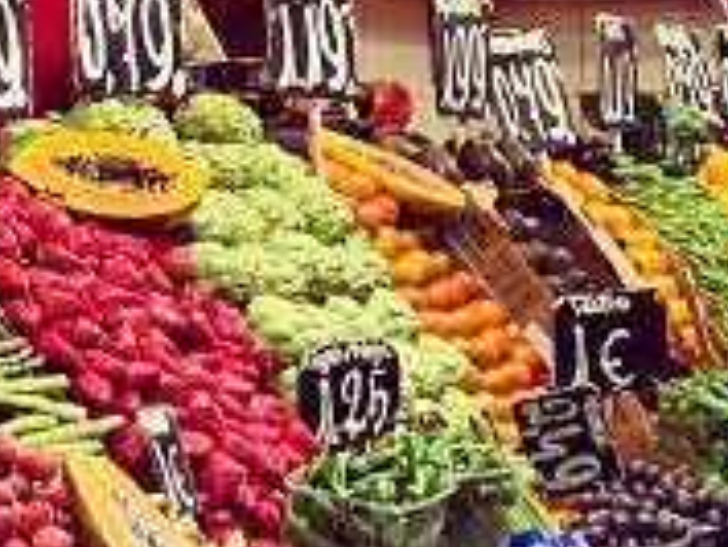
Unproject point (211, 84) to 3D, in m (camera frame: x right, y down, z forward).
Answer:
(-0.29, -0.36, 5.34)

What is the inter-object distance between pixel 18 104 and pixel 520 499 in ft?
2.80

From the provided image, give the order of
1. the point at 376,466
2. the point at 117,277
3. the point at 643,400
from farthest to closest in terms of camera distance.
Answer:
1. the point at 643,400
2. the point at 117,277
3. the point at 376,466

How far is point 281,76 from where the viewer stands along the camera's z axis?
428 cm

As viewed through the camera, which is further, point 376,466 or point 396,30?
point 396,30

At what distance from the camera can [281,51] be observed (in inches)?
169

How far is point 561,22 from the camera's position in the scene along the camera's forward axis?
27.8 ft

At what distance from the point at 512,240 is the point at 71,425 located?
5.70 feet

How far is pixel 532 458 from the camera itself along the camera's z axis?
391cm

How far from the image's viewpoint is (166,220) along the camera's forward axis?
4.08m

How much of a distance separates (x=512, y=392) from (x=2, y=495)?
1732 mm

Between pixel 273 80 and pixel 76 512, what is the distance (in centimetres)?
147

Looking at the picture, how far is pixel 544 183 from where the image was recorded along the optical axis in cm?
507

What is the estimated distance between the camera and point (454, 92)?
15.6ft

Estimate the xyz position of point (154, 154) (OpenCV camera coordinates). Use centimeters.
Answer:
(-31, -18, 420)

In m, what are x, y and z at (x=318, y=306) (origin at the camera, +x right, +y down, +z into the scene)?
(-0.07, 0.05, 4.11)

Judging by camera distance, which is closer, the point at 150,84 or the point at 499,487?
the point at 499,487

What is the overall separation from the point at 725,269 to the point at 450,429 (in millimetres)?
1855

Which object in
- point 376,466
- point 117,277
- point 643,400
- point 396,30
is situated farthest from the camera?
point 396,30

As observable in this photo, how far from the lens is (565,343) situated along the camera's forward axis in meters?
4.24

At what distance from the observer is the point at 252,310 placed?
390 cm

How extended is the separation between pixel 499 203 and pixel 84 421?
190 cm

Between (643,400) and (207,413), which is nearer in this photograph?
(207,413)
